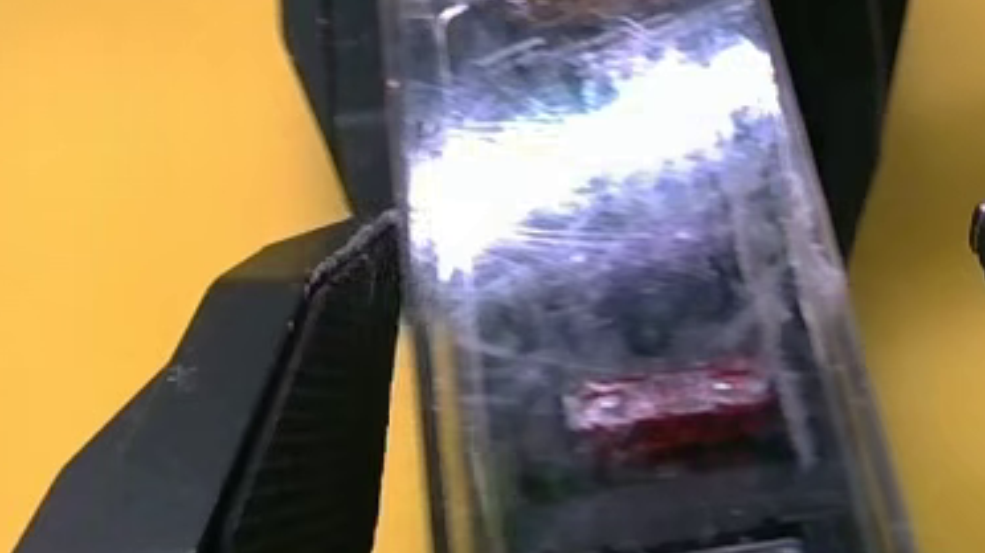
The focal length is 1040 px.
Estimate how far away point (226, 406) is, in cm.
6.5
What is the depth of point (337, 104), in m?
0.119
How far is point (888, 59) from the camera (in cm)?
12.3
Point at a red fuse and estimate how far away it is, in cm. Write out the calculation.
Position in the image: (668, 414)
Endpoints: (569, 429), (773, 397)
Size in the image = sqrt((773 - 569)^2 + (429 - 397)^2) = 206 px
Real size: about 1.9 cm
Distance from the camera = focal length * real size / size in the image = 1040 * 1.9 / 206 = 9.6 cm
